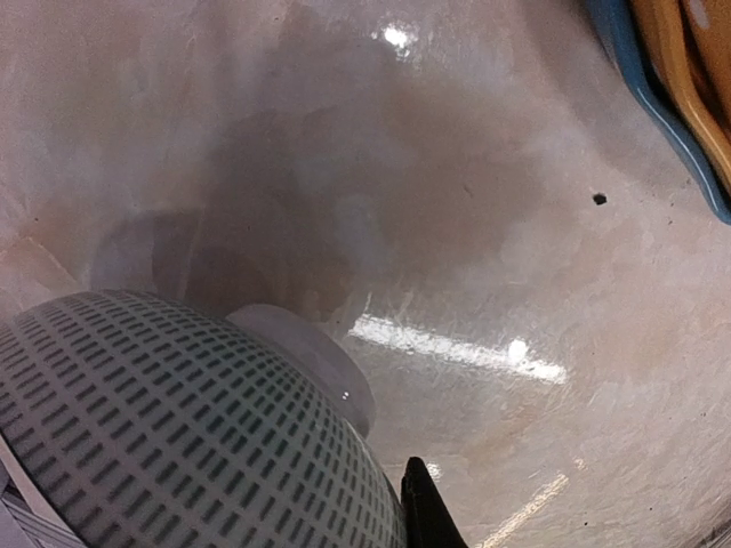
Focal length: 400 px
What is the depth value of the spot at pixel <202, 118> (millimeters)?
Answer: Around 96 millimeters.
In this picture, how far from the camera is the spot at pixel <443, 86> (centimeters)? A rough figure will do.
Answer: Around 9 centimeters.
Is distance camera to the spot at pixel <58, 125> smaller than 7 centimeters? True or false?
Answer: False.
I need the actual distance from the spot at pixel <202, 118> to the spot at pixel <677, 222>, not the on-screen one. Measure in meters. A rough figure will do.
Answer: Around 0.15 meters.
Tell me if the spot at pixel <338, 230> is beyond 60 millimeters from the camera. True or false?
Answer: True.
